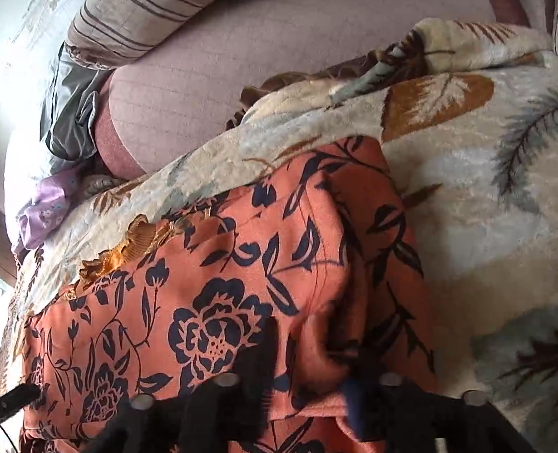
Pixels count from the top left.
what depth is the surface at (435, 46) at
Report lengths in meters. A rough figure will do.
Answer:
0.23 m
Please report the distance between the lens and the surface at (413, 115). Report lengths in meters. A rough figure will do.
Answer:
0.23 m
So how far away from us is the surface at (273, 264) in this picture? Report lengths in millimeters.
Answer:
150 mm
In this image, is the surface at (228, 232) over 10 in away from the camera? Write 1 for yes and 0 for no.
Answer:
0
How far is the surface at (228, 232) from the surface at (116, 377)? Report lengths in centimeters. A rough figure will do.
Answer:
15 cm
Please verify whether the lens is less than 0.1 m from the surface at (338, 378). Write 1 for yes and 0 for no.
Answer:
1
